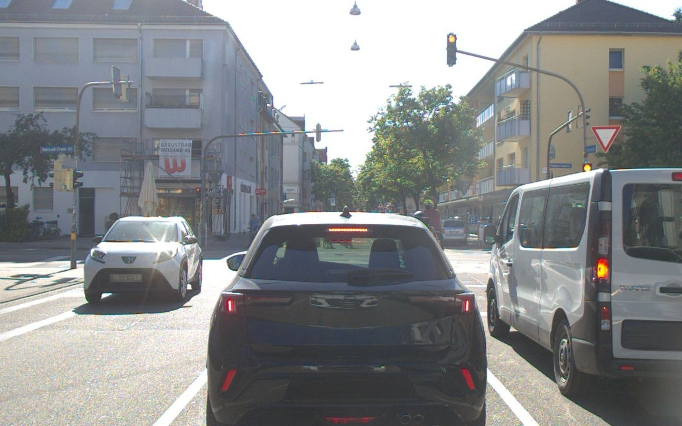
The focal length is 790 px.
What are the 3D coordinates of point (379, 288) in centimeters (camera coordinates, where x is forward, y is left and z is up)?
(461, -22, -42)

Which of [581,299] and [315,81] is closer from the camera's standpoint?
[581,299]

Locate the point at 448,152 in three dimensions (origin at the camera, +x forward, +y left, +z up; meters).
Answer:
(53.62, -7.36, 3.92)

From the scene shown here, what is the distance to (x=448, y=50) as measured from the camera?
22.2 meters

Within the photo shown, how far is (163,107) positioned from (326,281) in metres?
42.9

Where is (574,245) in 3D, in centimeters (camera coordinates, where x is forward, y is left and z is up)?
(668, -200, -26)

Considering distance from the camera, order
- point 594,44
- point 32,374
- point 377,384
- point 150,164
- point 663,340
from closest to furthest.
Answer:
point 377,384, point 663,340, point 32,374, point 150,164, point 594,44

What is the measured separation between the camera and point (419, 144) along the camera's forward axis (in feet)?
174

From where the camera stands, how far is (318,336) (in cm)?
453

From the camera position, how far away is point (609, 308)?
20.5 feet

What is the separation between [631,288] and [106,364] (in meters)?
5.40

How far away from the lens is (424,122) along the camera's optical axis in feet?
173

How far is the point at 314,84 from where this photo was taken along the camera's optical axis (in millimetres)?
46997

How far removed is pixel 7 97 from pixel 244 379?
4775cm

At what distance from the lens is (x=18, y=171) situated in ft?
155

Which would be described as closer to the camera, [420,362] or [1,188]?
[420,362]

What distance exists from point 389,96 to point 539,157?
1461 centimetres

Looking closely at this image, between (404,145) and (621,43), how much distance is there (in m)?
15.7

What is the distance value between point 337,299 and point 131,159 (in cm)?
4339

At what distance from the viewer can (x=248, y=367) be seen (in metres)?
4.63

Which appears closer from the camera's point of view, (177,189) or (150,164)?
(150,164)

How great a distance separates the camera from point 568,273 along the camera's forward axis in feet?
23.1

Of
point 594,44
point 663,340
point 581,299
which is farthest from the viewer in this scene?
point 594,44
